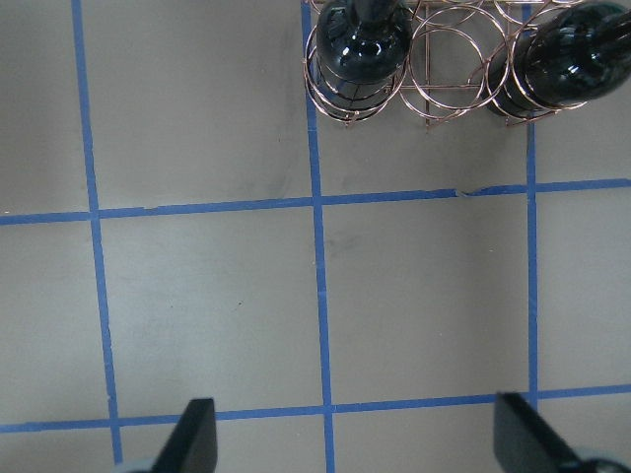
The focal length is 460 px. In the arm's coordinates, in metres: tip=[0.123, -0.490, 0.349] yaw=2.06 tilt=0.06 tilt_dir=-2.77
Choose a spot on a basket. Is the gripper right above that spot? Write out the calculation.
Basket: at (443, 70)
Spot straight below the gripper: (328, 277)
Offset right in the image ≈ 0.129 m
Offset up in the image ≈ 0.224 m
Image right, in the arm's axes = (cos(yaw), sin(yaw)) = (cos(2.06), sin(2.06)) = (-0.470, 0.883)
Image up, in the arm's axes = (-sin(yaw), cos(yaw)) = (-0.883, -0.470)
Move = offset right × image right + offset up × image up = 0.129 × (-0.470, 0.883) + 0.224 × (-0.883, -0.470) = (-0.258, 0.009) m
Target = tip + move = (0.123, -0.490) + (-0.258, 0.009) = (-0.135, -0.481) m
Length of the move = √((-0.258)² + 0.009²) = 0.258 m
Lined up (within 0.02 m)? 0.258 ≥ 0.02, so no
